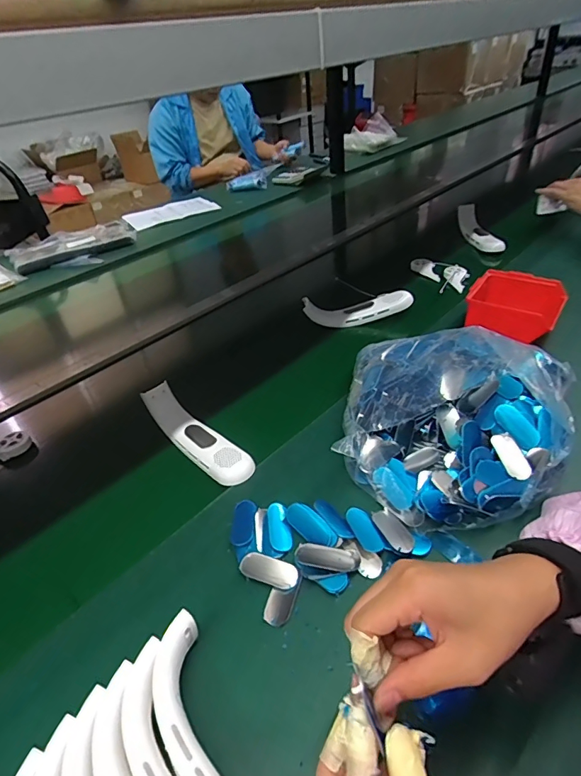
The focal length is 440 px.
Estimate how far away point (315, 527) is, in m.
0.47
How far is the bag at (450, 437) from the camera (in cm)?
52.8
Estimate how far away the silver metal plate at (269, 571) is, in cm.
43.7
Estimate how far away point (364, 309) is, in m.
0.80
